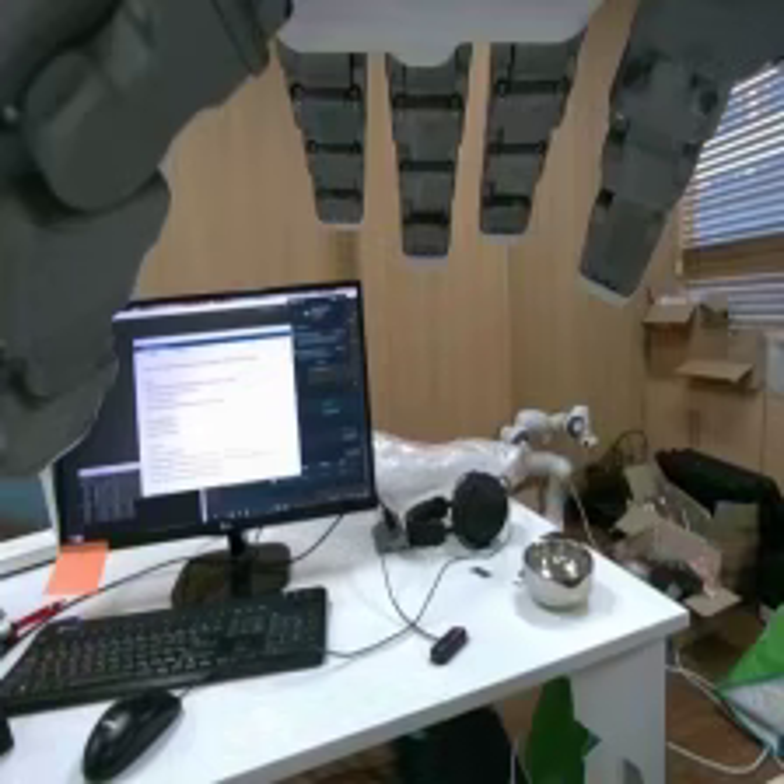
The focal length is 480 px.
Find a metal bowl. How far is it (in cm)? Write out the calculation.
Location: (558, 572)
Endpoints: (526, 574), (589, 574)
Size in the image = 589 - 526 = 63 px
Real size: about 9.9 cm
Depth = focal length * real size / size in the image = 480 * 9.9 / 63 = 75.4 cm
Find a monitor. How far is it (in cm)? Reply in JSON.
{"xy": [225, 414], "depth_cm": 85.9}
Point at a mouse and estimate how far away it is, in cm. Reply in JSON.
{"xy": [127, 729], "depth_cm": 53.7}
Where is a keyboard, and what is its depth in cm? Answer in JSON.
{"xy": [71, 663], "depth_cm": 67.6}
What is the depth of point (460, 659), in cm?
64.9
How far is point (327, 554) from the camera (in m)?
0.949
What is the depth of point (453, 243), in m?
2.609
